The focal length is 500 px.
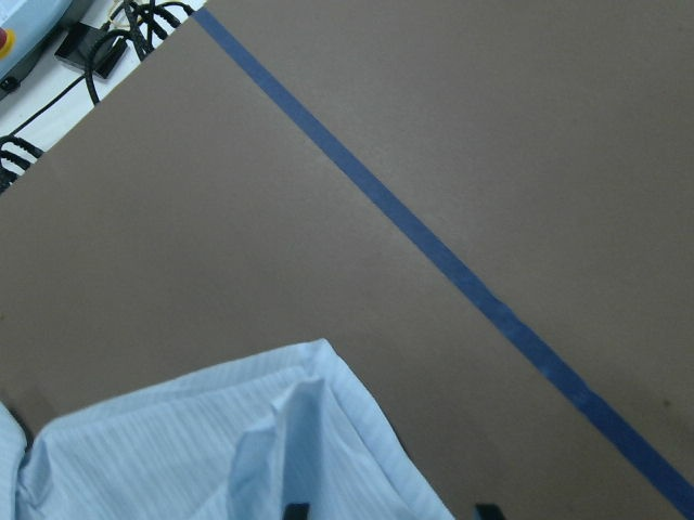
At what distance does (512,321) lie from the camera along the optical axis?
0.218 meters

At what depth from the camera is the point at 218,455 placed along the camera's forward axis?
0.778 feet

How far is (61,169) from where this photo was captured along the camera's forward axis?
32.7 centimetres

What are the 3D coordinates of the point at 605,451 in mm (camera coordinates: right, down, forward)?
(100, 75, 194)

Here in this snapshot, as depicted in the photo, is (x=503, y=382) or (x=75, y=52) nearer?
(x=503, y=382)

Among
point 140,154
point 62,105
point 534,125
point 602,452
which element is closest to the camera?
point 602,452

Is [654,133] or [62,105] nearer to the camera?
[654,133]

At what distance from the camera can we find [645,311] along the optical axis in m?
0.205

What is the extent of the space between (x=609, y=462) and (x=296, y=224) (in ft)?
0.575

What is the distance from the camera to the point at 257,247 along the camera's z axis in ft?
0.874

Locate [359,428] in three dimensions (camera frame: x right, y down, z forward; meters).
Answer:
(0.005, 0.073, 0.215)

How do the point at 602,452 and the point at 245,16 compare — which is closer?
the point at 602,452

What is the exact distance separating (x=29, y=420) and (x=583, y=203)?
1.009 ft

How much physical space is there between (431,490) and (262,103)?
223 mm

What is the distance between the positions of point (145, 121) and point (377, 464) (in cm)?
24.8

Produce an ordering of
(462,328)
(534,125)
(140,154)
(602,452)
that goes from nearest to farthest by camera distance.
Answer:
(602,452)
(462,328)
(534,125)
(140,154)

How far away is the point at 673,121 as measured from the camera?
0.734ft

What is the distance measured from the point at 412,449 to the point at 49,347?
0.700ft

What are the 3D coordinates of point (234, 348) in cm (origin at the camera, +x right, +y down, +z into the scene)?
(-5.7, 4.5, 25.2)

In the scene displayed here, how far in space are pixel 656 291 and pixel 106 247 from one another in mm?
285

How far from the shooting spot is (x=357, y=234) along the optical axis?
9.90 inches

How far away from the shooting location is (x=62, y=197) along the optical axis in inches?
12.56

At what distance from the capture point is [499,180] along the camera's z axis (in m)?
0.239
